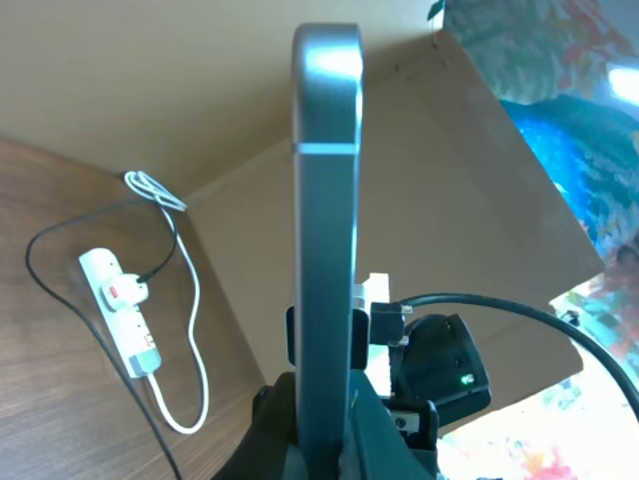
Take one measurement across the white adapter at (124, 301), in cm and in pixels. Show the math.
Actual size ≈ 20.0 cm
Opposite edges: (101, 248), (154, 369)
Size in the image = √((154 − 101)² + (369 − 248)²) = 132 px
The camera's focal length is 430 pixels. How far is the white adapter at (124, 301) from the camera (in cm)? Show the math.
Distance = focal length × actual size ÷ size in the image = 430 × 20.0 ÷ 132 = 65.2 cm
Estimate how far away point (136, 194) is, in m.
0.900
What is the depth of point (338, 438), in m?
0.072
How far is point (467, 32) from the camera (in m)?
2.425
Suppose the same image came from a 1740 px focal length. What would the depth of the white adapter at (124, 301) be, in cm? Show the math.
Distance = focal length × actual size ÷ size in the image = 1740 × 20.0 ÷ 132 = 263.6 cm
